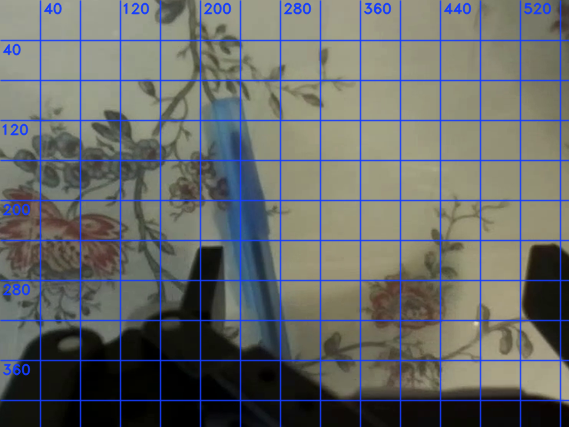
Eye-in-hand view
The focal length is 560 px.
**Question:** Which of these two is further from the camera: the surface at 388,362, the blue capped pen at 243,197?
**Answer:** the surface at 388,362

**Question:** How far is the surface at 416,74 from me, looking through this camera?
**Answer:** approximately 16.7 cm

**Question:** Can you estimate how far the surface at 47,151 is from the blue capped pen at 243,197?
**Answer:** approximately 5.7 cm

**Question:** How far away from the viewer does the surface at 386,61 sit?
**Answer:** approximately 16.4 cm

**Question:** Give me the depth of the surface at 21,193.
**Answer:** approximately 15.9 cm

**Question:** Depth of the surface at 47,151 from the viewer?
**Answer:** approximately 15.7 cm

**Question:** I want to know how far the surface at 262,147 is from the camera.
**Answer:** approximately 16.6 cm

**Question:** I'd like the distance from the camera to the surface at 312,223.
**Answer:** approximately 17.5 cm

